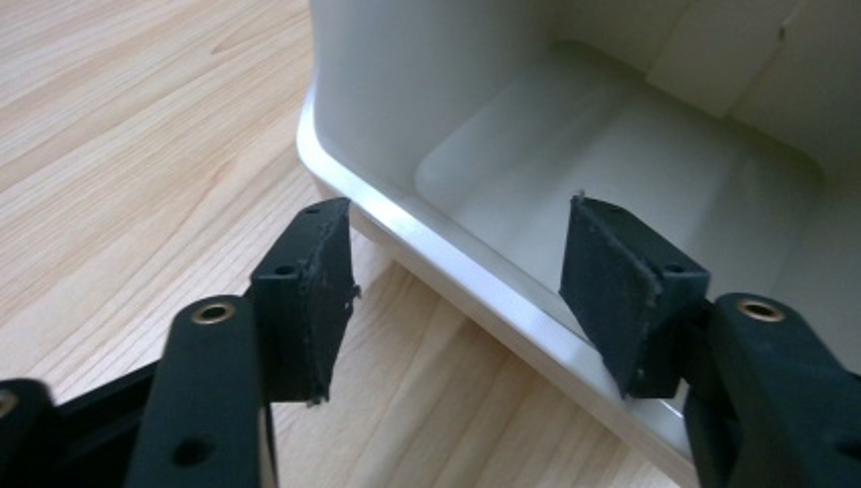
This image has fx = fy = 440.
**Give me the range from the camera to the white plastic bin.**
Maybe 19 centimetres.

